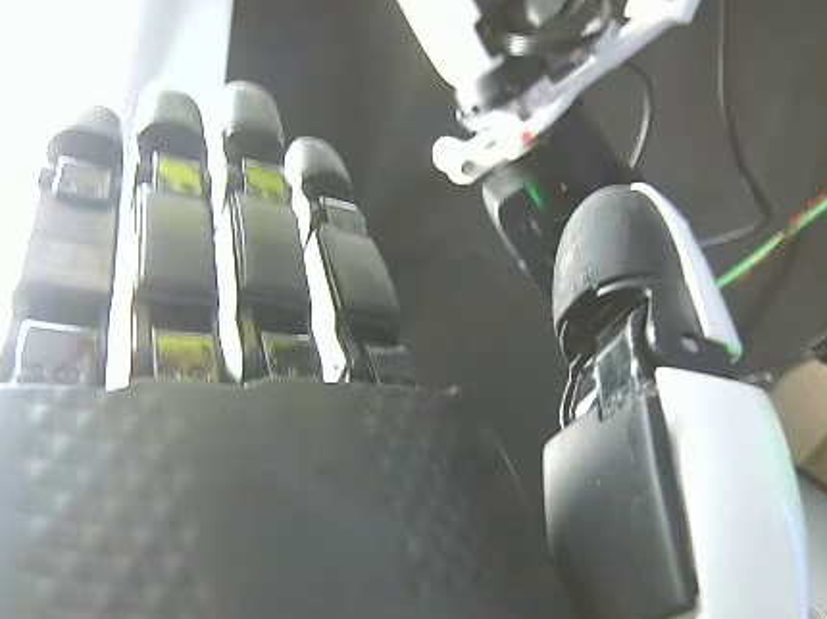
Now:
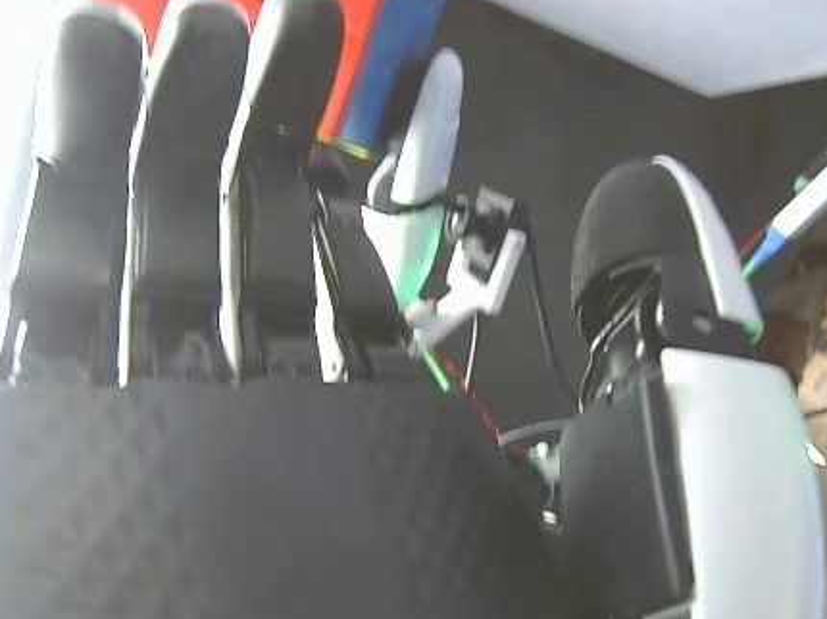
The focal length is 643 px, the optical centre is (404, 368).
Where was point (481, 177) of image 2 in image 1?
hidden
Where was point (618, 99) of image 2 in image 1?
out of view
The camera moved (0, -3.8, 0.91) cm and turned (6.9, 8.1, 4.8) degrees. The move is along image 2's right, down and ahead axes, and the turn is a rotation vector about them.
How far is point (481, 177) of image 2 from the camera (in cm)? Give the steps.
Same point in image 1: hidden, so can't triangulate
Depth by eye ≈ 88.4 cm
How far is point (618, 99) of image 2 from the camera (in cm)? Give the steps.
Same point in image 1: out of view, so can't triangulate
Depth by eye ≈ 85.4 cm
